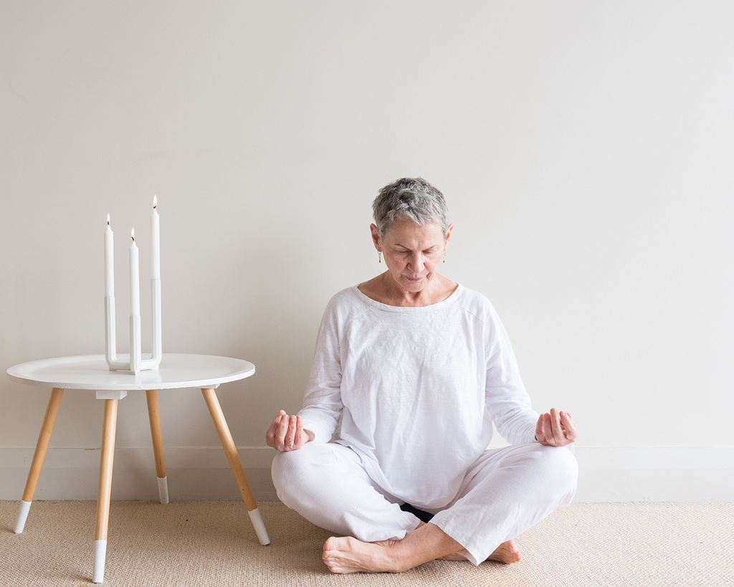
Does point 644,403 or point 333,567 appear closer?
point 333,567

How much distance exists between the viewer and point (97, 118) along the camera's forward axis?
5.49ft

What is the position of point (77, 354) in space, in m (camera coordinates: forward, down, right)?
(1.71, 0.18, -0.87)

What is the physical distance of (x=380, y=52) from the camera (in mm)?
1680

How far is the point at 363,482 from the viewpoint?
1.35 meters

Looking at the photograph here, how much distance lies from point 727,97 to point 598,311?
0.75 m

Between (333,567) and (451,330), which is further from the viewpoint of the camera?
(451,330)

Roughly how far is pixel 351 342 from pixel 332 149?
59cm

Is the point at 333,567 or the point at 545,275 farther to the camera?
the point at 545,275

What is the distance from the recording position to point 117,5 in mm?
1658

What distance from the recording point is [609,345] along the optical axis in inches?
68.9

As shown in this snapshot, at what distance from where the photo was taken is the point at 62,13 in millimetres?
1656

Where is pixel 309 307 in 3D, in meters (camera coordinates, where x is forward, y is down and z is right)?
(1.72, 0.04, -0.17)

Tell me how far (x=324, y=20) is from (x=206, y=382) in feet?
3.60

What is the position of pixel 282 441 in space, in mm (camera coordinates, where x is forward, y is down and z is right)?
(1288, 334, -191)

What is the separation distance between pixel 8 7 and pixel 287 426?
4.83 feet

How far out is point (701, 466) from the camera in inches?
68.7

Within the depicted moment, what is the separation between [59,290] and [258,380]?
2.13 ft

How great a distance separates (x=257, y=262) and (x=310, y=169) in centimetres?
32

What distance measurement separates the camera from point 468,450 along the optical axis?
4.78ft

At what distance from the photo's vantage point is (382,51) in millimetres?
1680
